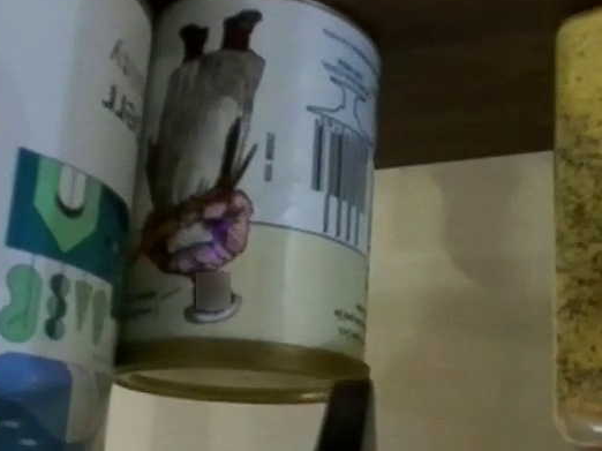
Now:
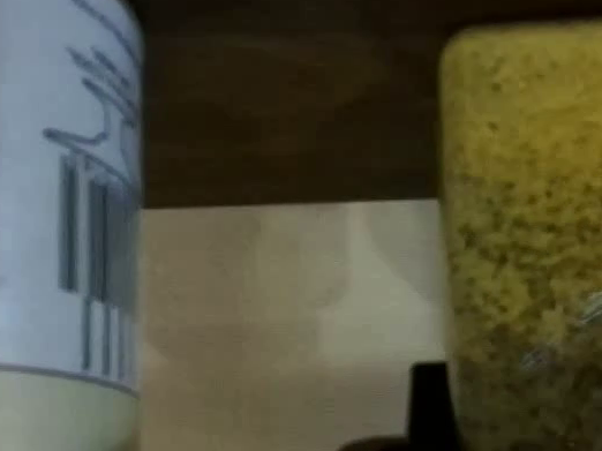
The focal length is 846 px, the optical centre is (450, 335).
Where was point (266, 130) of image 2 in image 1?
[471, 96]
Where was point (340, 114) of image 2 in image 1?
[516, 79]
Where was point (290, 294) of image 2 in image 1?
[544, 225]
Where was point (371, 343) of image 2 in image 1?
hidden
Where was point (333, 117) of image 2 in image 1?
[512, 82]
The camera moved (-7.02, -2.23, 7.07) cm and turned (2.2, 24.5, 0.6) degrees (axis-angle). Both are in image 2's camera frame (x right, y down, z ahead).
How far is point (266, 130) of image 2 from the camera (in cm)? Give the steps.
Match in image 1: (471, 96)
Lens distortion: small
Without the rotation = (471, 96) rotated by (-2.2, -24.5, -0.6) degrees = (89, 114)
Parallax in x = 89 - 266 = -177 px
Pixels from centre = 89 - 450 = -361 px
Depth = (focal length * move right - pixels from centre * move ahead) / parallax = (846 * (-7.02) - (-361) * 7.07) / (-177) = (-5938.92 - (-2552.27)) / (-177) = -3386.65 / (-177) = 19.1 cm
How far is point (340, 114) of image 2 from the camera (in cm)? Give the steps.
Match in image 1: (516, 79)
Lens distortion: small
Without the rotation = (516, 79) rotated by (-2.2, -24.5, -0.6) degrees = (140, 101)
Parallax in x = 140 - 340 = -200 px
Pixels from centre = 140 - 450 = -310 px
Depth = (focal length * move right - pixels from centre * move ahead) / parallax = (846 * (-7.02) - (-310) * 7.07) / (-200) = (-5938.92 - (-2191.7)) / (-200) = -3747.22 / (-200) = 18.7 cm
